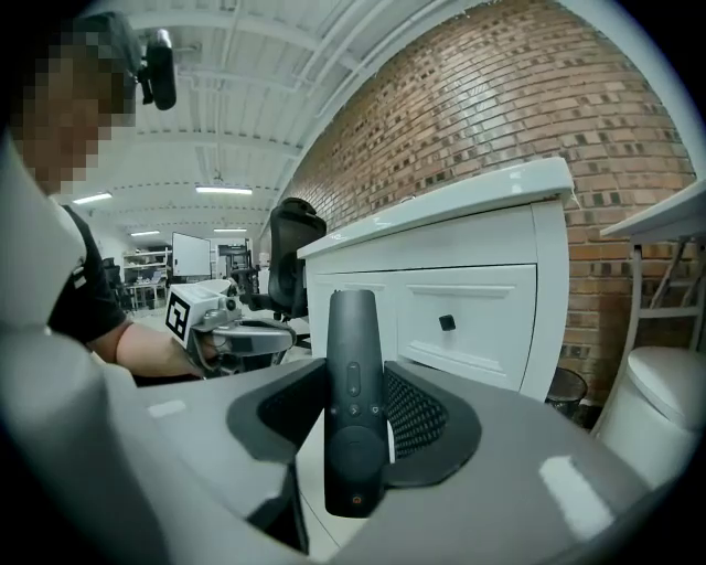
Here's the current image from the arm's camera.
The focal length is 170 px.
the remote at (353, 387)-to-point (205, 214) depth gap (millimeters): 3665
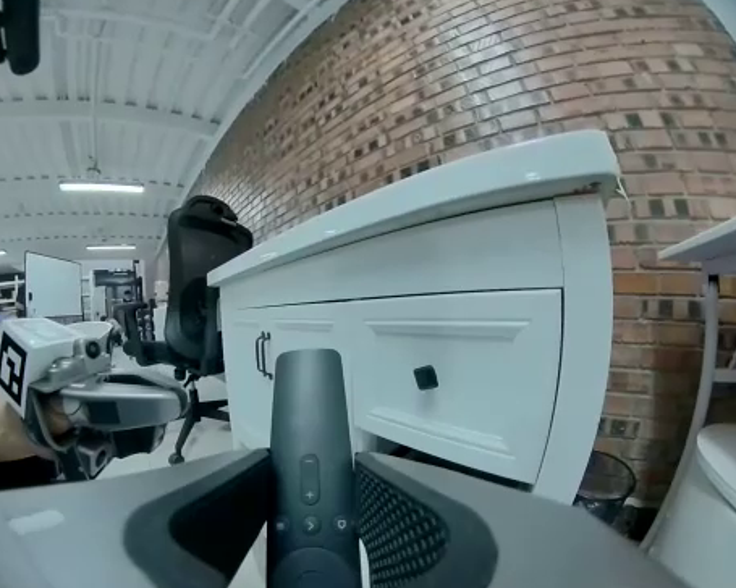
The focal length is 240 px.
point (421, 194)-to-point (371, 130) depth gap (millimeters): 656
